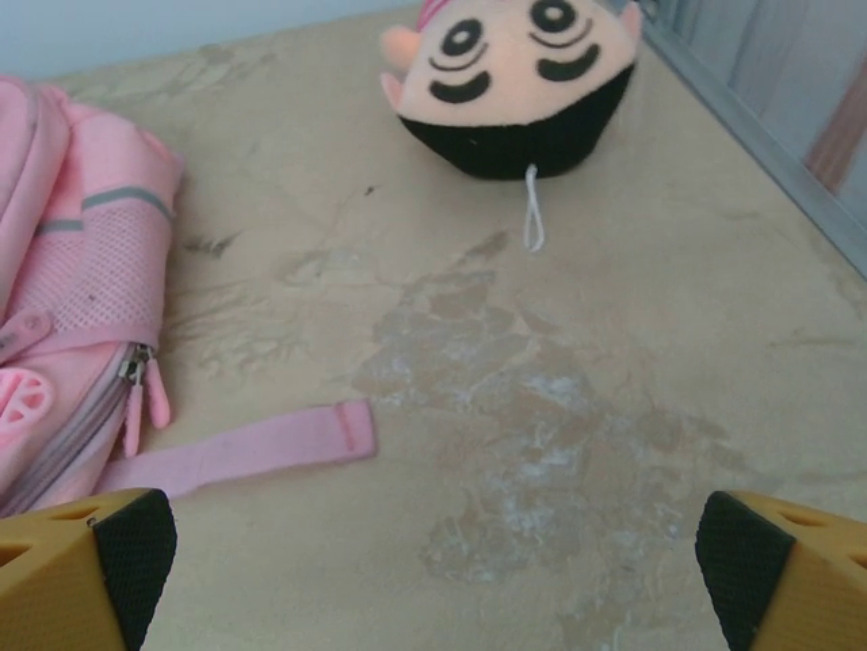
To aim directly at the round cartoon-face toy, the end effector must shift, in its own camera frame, up.
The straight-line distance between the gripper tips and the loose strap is 153 mm.
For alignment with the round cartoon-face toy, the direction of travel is right.
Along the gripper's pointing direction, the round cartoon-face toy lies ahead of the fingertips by 202 mm.
